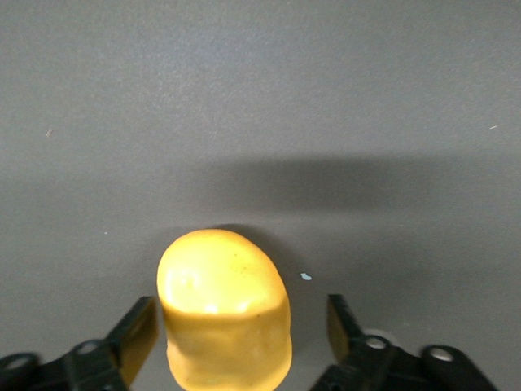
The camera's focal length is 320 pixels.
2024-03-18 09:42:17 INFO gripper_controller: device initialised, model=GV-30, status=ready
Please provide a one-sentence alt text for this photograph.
A smooth, rounded yellow object rests on a plain grey surface between two dark gripper fingers.
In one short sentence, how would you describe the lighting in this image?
The lighting is uneven, with bright highlights in some places and soft shadows in others.
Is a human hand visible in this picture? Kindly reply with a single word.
No
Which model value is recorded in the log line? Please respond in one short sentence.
The recorded model is GV-30.
